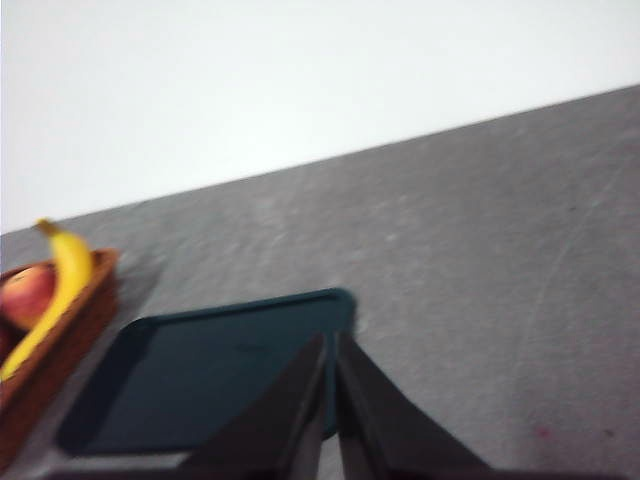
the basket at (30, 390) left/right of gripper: left
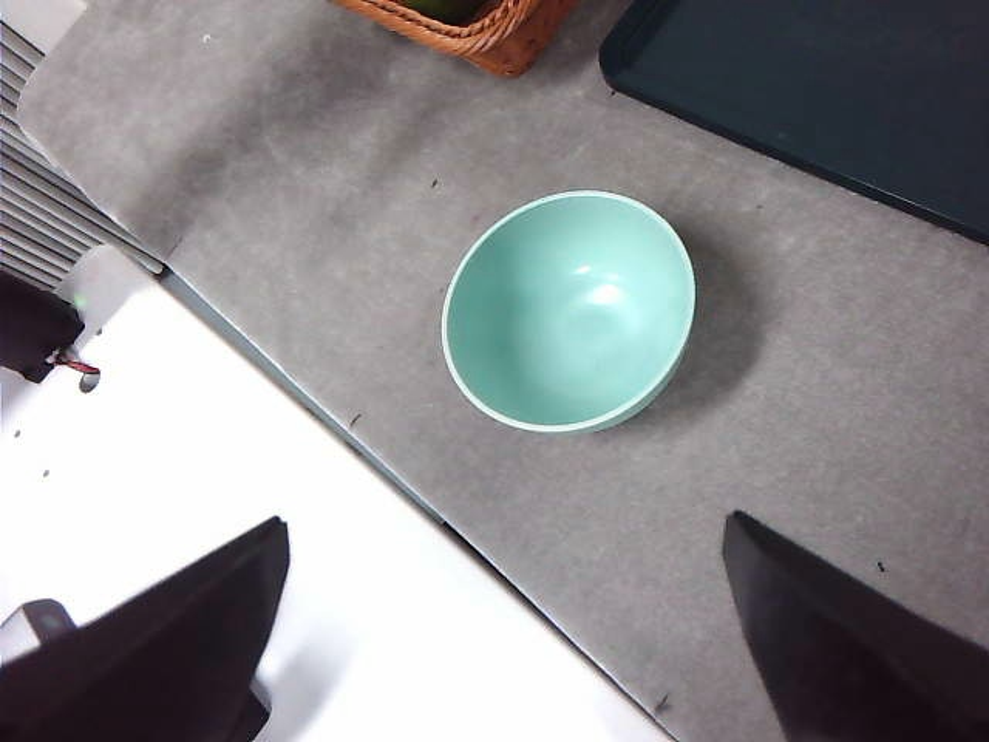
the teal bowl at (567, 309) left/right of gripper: right
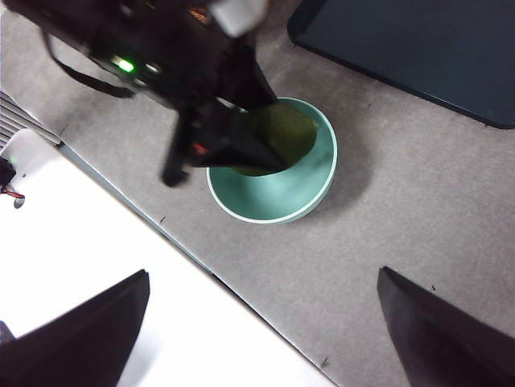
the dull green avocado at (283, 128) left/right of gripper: right
